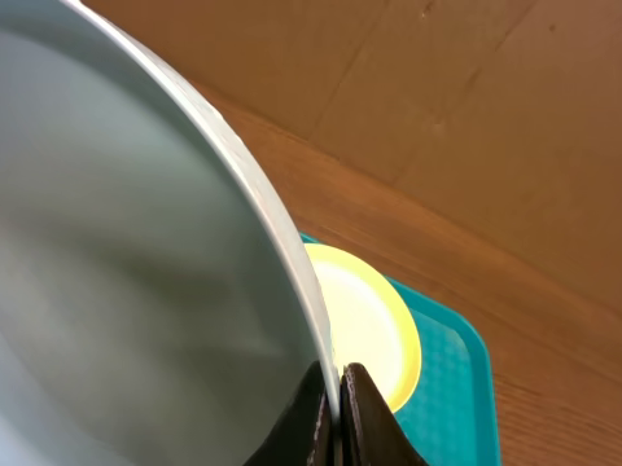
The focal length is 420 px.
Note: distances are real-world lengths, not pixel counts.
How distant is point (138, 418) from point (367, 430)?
0.337ft

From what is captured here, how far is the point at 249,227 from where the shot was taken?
102 millimetres

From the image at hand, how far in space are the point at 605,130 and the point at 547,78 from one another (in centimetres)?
11.0

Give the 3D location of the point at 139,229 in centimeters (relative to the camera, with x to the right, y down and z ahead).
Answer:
(-4.8, -0.1, 12.0)

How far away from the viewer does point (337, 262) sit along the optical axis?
0.460 metres

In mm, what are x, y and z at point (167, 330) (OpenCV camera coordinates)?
(-42, 29, 128)

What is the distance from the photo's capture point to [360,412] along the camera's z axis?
68mm

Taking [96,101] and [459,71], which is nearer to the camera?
[96,101]

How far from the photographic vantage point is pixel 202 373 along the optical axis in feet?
0.410

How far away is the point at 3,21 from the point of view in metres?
0.103

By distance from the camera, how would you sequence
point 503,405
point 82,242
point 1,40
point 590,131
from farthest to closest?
1. point 590,131
2. point 503,405
3. point 82,242
4. point 1,40

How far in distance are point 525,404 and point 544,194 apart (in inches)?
12.01

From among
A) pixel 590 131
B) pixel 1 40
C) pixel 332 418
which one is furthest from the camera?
pixel 590 131

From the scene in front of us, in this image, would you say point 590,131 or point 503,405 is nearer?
point 503,405

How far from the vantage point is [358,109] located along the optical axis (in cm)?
58.2

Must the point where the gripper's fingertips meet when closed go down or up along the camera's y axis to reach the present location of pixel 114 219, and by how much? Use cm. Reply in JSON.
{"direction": "up", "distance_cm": 3.8}

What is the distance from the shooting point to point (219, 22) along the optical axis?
551 mm

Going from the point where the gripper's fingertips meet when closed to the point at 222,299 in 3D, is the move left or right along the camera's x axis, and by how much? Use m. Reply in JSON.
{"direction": "left", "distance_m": 0.029}

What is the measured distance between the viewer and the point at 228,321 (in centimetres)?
11.7

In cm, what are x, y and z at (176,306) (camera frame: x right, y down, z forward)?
(-3.9, 2.1, 12.4)

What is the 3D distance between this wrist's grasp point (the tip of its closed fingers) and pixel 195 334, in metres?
0.048

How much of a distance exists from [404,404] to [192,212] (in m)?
0.349

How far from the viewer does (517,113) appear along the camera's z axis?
1.759 ft

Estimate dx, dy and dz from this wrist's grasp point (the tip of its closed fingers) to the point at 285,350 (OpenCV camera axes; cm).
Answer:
(-1.2, -0.5, 1.3)

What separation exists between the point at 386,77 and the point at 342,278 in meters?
0.279

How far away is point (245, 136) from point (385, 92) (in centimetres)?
19.6

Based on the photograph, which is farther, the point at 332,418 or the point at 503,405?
the point at 503,405
